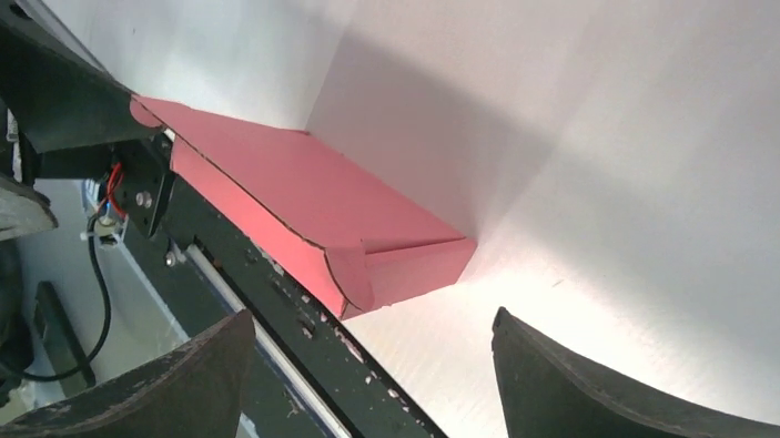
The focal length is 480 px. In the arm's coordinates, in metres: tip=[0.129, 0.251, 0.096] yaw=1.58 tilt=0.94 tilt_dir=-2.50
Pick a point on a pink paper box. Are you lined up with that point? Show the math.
Pink paper box: pixel (357, 243)
Going straight down, the gripper lands at: (497, 276)
Gap right in the image ≈ -0.012 m
Gap up in the image ≈ 0.022 m
Image right, in the arm's axes = (cos(yaw), sin(yaw)) = (cos(1.58), sin(1.58)) = (-0.009, 1.000)
Image up, in the arm's axes = (-sin(yaw), cos(yaw)) = (-1.000, -0.009)
Move = gap right * image right + gap up * image up = -0.012 * (-0.009, 1.000) + 0.022 * (-1.000, -0.009) = (-0.022, -0.012) m
Target = tip + move = (0.129, 0.251) + (-0.022, -0.012) = (0.107, 0.239) m
Length of the move = sqrt((-0.022)^2 + (-0.012)^2) = 0.025 m
Lined up (within 0.02 m)? 0.025 >= 0.02, so no
